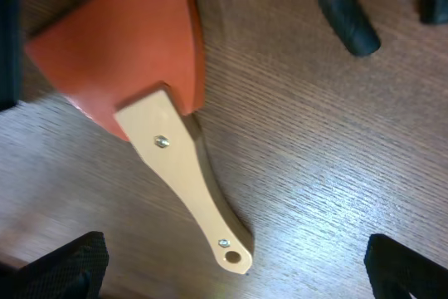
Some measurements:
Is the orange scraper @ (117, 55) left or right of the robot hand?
left
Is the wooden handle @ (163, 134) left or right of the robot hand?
left
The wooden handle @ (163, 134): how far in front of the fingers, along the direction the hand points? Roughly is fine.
roughly 6 cm
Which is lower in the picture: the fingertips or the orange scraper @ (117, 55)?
the fingertips
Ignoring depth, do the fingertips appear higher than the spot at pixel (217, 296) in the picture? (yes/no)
yes
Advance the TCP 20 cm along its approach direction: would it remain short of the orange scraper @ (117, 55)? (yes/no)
no
